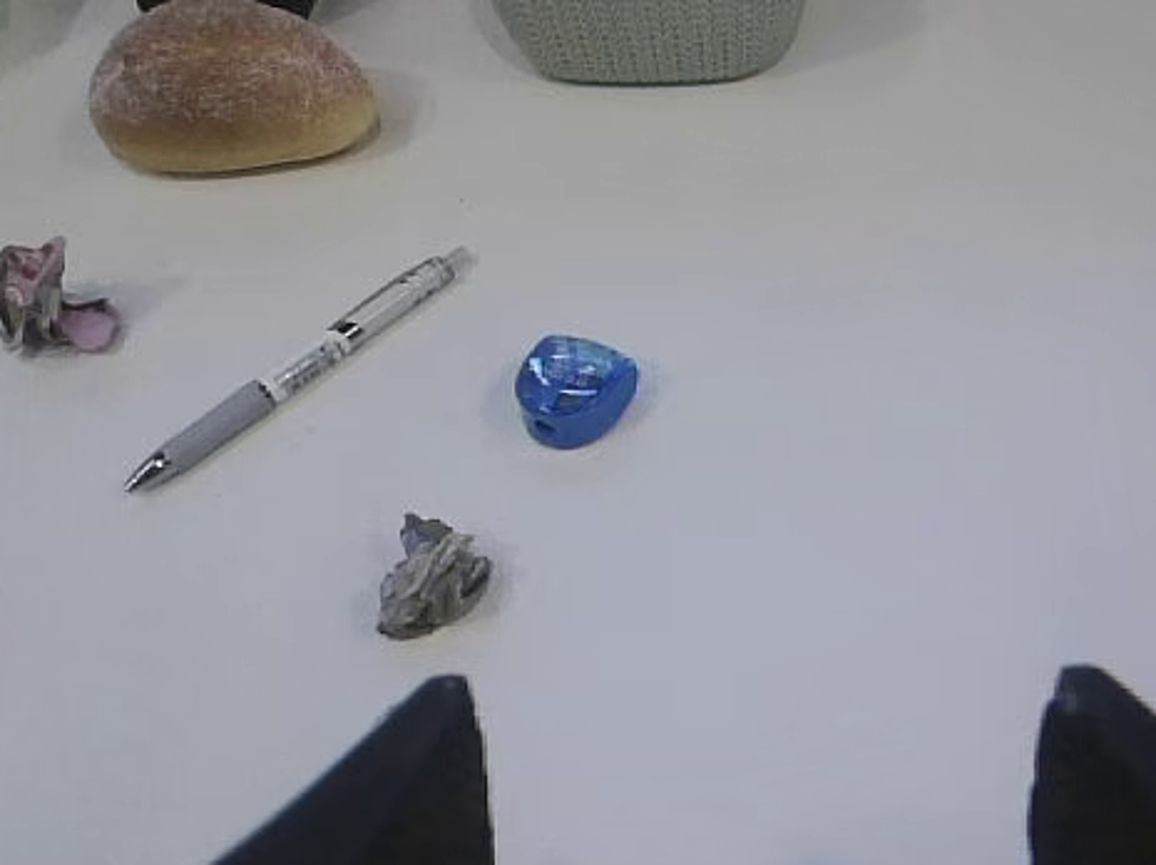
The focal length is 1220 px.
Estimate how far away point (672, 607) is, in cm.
37.8
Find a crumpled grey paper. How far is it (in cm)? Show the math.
Location: (431, 580)
Edges: (416, 636), (453, 530)
Apparent size = sqrt((453 - 416)^2 + (636 - 530)^2) = 112 px
Actual size ≈ 3.4 cm
Depth = focal length * actual size / apparent size = 1220 * 3.4 / 112 = 37.0 cm
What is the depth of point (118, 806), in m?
0.35
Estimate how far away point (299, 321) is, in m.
0.47
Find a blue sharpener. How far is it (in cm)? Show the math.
Location: (578, 386)
Edges: (515, 392), (637, 392)
Apparent size = 637 - 515 = 122 px
Actual size ≈ 4.2 cm
Depth = focal length * actual size / apparent size = 1220 * 4.2 / 122 = 42.0 cm
